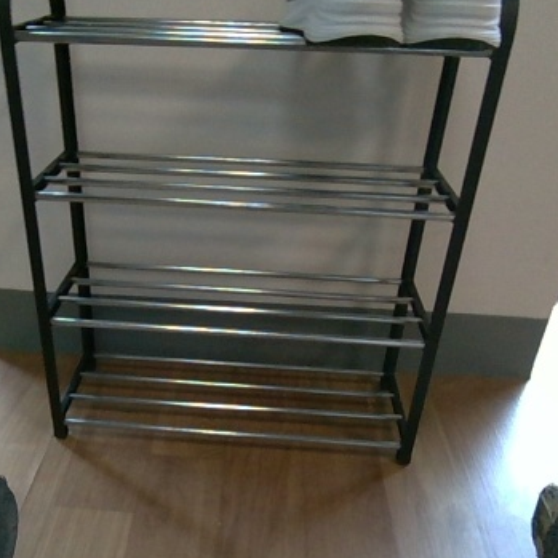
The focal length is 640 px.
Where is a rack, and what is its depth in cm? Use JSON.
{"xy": [293, 397], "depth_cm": 103.4}
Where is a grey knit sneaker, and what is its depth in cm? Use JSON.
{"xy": [331, 7], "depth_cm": 55.8}
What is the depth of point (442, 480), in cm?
86.5
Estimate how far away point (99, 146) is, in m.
0.923
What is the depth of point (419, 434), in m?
0.958
